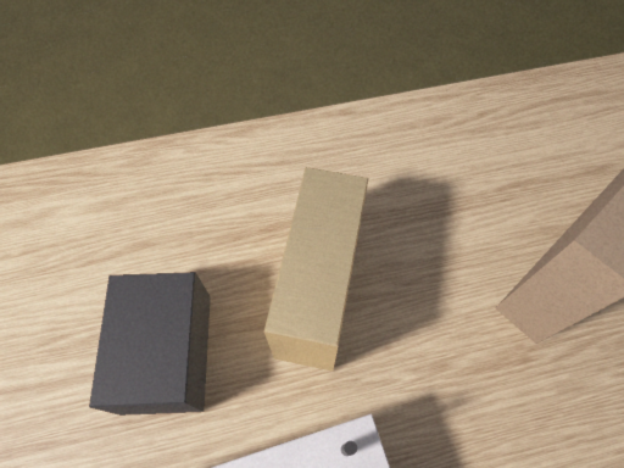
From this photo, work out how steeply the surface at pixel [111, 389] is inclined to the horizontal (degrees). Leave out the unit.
0
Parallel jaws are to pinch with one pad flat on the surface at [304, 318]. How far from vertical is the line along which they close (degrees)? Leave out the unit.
0
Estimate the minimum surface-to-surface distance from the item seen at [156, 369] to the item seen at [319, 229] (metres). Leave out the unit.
0.04
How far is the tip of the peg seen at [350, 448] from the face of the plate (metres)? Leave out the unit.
0.03
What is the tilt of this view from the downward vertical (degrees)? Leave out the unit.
25
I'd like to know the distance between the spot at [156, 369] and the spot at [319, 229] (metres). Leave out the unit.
0.11
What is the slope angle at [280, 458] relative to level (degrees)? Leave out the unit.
0
